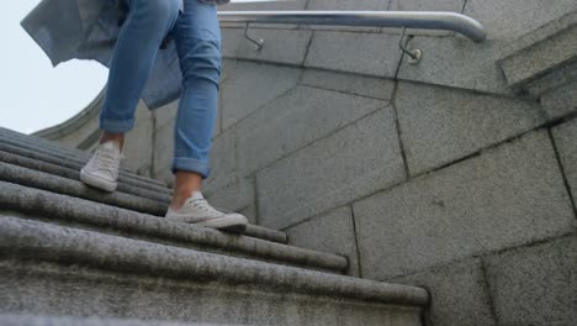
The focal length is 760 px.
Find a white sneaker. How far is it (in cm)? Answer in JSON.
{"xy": [207, 215], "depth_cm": 254.2}
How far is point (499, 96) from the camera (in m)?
2.612
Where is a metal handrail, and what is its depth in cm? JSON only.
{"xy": [366, 19], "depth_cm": 285.9}
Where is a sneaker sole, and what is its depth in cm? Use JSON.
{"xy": [217, 222], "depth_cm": 254.1}
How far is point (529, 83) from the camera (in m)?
2.474
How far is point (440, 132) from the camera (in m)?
2.781
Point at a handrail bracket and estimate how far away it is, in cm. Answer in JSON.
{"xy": [409, 52], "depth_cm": 289.5}
